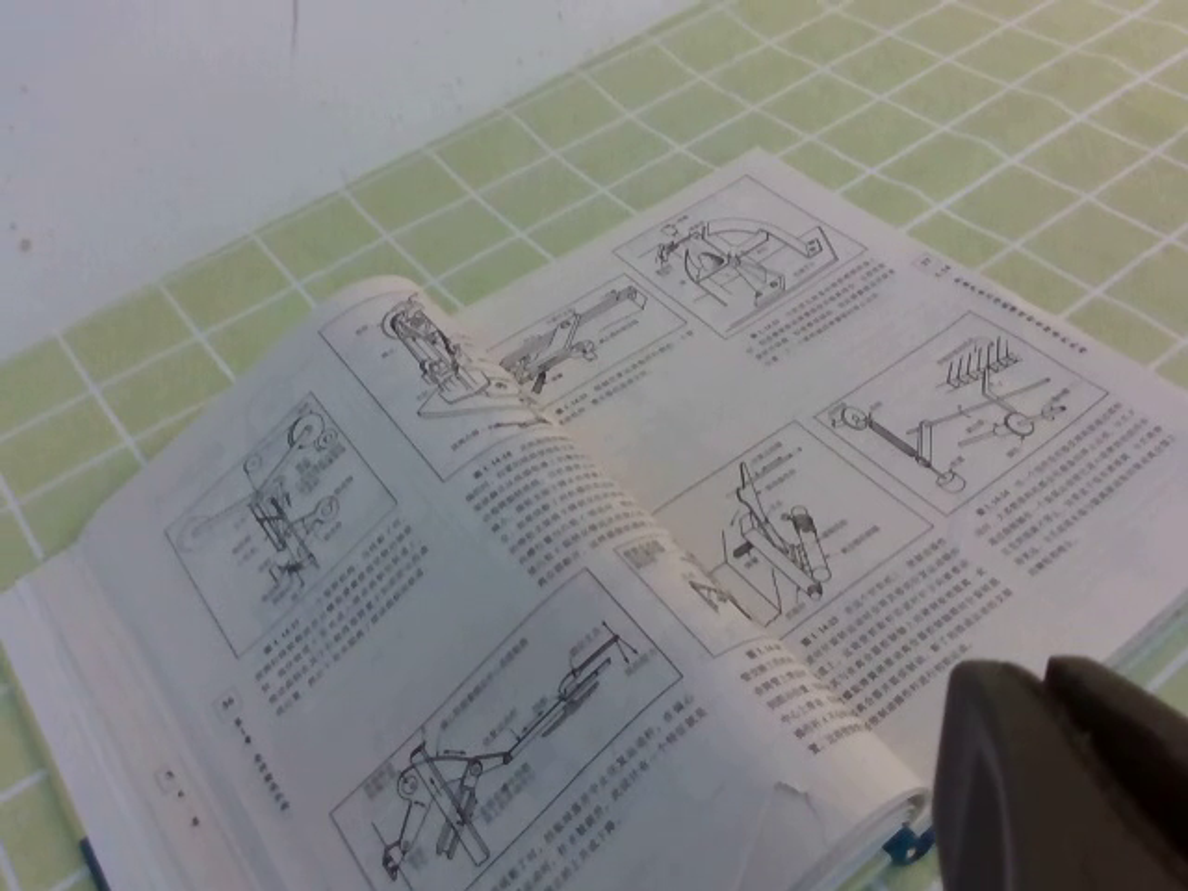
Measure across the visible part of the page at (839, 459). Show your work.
Real span ≈ 27.4 cm
Edges: (532, 279), (1135, 633)
Span in the image = √((1135 − 532)² + (633 − 279)²) = 699 px
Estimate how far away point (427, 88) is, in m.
0.570
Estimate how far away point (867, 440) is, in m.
0.409
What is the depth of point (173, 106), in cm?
48.3
